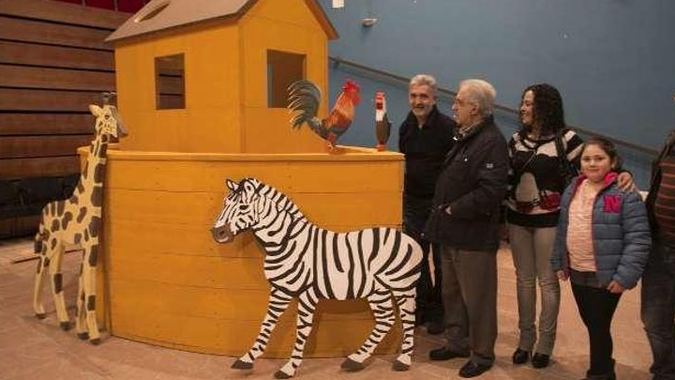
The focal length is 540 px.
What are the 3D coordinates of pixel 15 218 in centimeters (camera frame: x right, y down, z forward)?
(-352, 31, 607)

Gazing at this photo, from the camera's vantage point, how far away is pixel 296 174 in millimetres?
2877

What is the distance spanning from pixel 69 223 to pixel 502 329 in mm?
2785

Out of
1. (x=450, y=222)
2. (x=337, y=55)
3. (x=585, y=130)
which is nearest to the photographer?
(x=450, y=222)

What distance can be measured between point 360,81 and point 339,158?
4.30 meters

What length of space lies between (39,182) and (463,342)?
5.28 m

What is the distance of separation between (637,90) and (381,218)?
346 cm

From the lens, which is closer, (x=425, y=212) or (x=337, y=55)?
(x=425, y=212)

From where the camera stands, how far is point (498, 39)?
18.8 ft

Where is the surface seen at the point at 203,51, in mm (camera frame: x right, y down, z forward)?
(-771, -804, 3152)

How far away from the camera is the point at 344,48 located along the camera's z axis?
23.2 feet

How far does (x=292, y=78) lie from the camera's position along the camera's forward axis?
11.7 feet

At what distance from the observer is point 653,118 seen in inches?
193

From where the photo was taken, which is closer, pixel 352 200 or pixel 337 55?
pixel 352 200

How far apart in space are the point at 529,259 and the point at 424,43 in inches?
161

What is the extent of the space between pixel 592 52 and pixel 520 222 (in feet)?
10.6

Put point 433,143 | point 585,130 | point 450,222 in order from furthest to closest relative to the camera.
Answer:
point 585,130
point 433,143
point 450,222

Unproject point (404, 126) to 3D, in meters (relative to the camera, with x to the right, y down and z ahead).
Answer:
(0.42, -0.40, 3.35)

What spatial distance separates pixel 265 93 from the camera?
3.14 metres

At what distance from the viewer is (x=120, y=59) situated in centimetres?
371

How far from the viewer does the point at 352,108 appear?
289cm

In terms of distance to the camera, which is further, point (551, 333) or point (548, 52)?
point (548, 52)

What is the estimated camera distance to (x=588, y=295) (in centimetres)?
235
